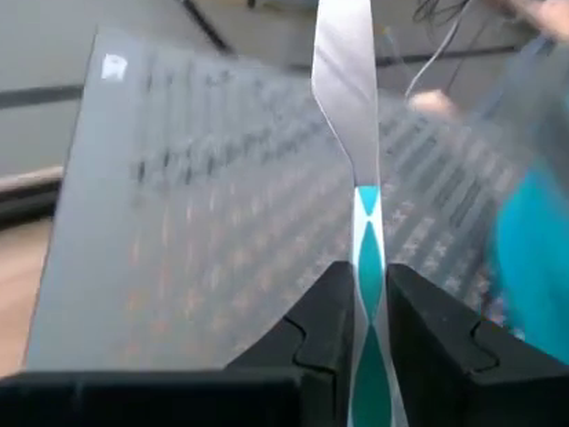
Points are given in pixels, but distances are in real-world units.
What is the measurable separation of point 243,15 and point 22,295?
2.192 metres

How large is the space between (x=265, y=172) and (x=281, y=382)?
139 millimetres

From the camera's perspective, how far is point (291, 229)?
0.518 ft

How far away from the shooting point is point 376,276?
0.338ft

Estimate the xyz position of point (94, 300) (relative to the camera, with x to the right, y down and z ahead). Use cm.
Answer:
(-5.0, 2.3, 12.4)

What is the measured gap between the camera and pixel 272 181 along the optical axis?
0.557 feet

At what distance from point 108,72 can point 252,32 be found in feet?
6.961

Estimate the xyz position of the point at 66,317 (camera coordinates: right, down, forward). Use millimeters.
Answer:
(-55, 26, 120)

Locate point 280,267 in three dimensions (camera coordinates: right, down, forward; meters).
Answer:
(-0.001, 0.018, 0.147)

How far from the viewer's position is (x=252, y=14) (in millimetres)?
2247

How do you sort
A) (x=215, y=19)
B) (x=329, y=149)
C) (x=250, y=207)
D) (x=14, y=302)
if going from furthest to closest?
(x=215, y=19), (x=14, y=302), (x=329, y=149), (x=250, y=207)

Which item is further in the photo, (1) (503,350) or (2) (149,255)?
(2) (149,255)

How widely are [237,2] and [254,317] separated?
2409mm

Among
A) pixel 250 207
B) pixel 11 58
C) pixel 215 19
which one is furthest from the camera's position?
pixel 215 19

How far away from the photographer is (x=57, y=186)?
0.299 m

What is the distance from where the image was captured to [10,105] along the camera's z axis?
1404 millimetres

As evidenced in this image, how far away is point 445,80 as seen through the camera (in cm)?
244.7

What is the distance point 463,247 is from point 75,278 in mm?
140

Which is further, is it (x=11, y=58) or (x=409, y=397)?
(x=11, y=58)

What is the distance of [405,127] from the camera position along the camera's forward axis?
0.694 feet

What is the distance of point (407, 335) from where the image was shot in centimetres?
8.3

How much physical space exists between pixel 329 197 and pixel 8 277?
0.661 ft

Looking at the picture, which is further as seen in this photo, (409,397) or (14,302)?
(14,302)
